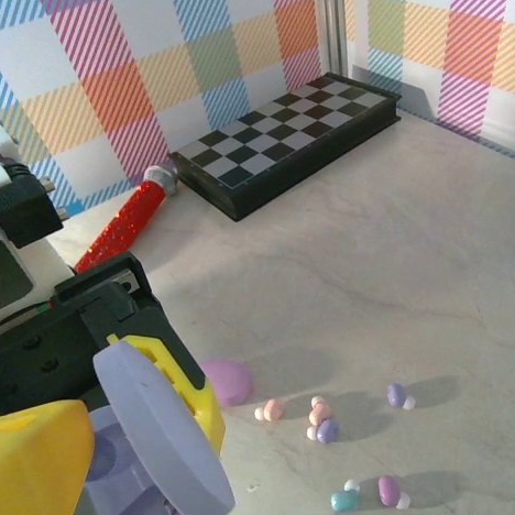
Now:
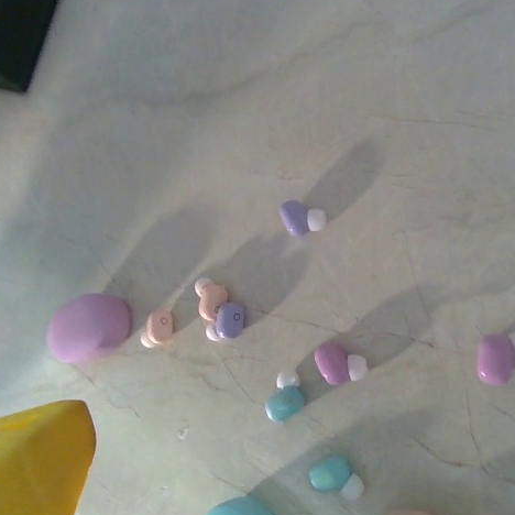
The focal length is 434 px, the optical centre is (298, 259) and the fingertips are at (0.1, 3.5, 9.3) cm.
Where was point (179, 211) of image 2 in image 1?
[315, 350]
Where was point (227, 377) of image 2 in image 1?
[304, 466]
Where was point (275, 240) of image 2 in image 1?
[374, 400]
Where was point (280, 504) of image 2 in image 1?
out of view
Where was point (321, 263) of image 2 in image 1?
[399, 429]
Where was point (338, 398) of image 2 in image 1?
out of view
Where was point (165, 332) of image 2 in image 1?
[276, 416]
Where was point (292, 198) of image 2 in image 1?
[398, 383]
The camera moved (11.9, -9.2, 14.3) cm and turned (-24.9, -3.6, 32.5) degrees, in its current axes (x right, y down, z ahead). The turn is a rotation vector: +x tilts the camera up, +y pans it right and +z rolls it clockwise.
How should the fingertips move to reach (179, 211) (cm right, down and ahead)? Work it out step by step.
Same point in image 1: (315, 350)
Lens distortion: small
Corrected for the turn = (315, 350) rotated by (24.9, 3.6, -32.5) degrees = (335, 137)
Parallax in x = 335 - 179 = 156 px
Pixels from centre = 335 - 298 = 37 px
Depth = (focal length * move right - pixels from centre * move ahead) / parallax = (434 * 11.9 - 37 * 14.3) / 156 = (5164.6 - 529.1) / 156 = 4635.5 / 156 = 29.7 cm
Right of the camera = (x - centre x) * depth / focal length = (179 - 298) * 29.7 / 434 = -8.1 cm
Down from the camera = (y - centre y) * depth / focal length = (211 - 259) * 29.7 / 434 = -3.3 cm
Offset = (right, down, depth) - fingertips = (-8.1, -3.3, 29.7) - (0.1, 3.5, 9.3) = (-8.2, -6.8, 20.4) cm
Is that point where the fingertips would close? no
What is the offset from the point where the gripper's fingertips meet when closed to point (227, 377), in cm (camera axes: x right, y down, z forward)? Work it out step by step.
Same point in image 1: (304, 466)
Lens distortion: small
Corrected for the turn = (304, 466) rotated by (24.9, 3.6, -32.5) degrees = (380, 234)
Parallax in x = 380 - 227 = 153 px
Pixels from centre = 380 - 298 = 82 px
Depth = (focal length * move right - pixels from centre * move ahead) / parallax = (434 * 11.9 - 82 * 14.3) / 153 = (5164.6 - 1172.6) / 153 = 3992 / 153 = 26.1 cm
Right of the camera = (x - centre x) * depth / focal length = (227 - 298) * 26.1 / 434 = -4.3 cm
Down from the camera = (y - centre y) * depth / focal length = (377 - 259) * 26.1 / 434 = 7.1 cm
Offset = (right, down, depth) - fingertips = (-4.3, 7.1, 26.1) - (0.1, 3.5, 9.3) = (-4.4, 3.6, 16.8) cm
Is that point where the fingertips would close? no
